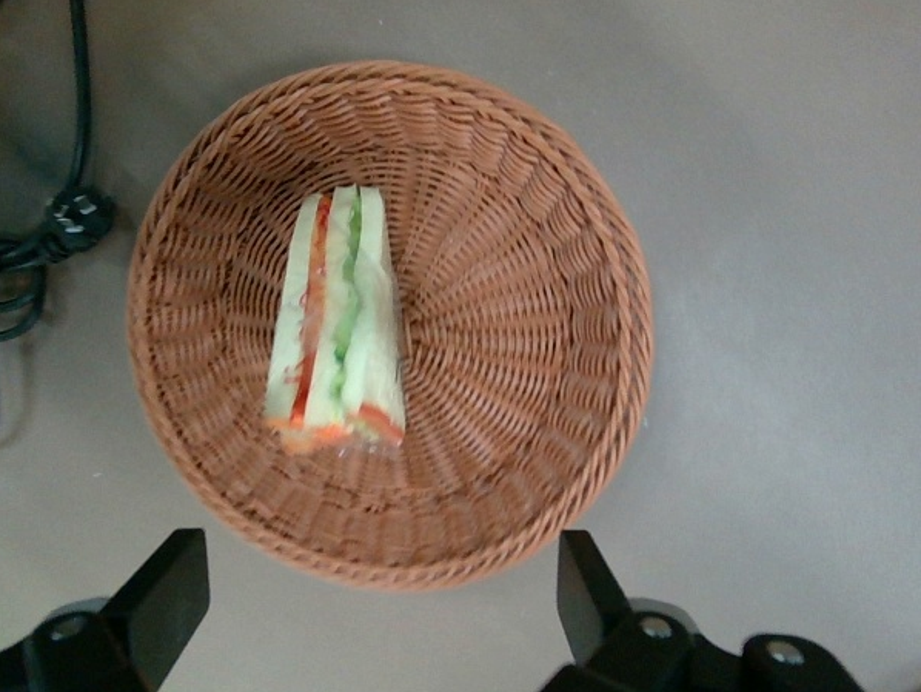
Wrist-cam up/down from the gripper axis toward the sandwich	Up
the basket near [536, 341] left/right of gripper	Right
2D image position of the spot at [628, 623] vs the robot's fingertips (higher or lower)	Lower
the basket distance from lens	351 mm
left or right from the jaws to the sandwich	Left
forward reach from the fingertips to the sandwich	127 mm
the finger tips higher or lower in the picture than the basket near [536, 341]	Lower
